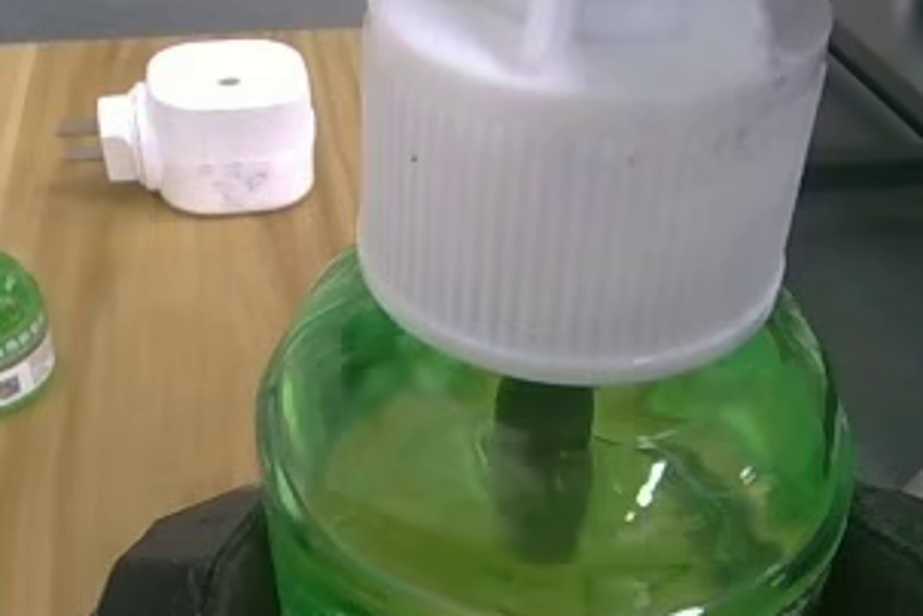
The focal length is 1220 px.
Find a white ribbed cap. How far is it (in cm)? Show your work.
Location: (598, 28)
Edges: (367, 28), (827, 38)
Apparent size = √((827 - 367)² + (38 - 28)²) = 460 px
Physical size ≈ 2.3 cm
Distance from the camera = focal length × physical size / apparent size = 1220 × 2.3 / 460 = 6.1 cm
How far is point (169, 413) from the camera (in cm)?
32.1
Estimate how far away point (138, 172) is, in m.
0.406
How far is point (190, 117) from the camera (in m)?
0.390
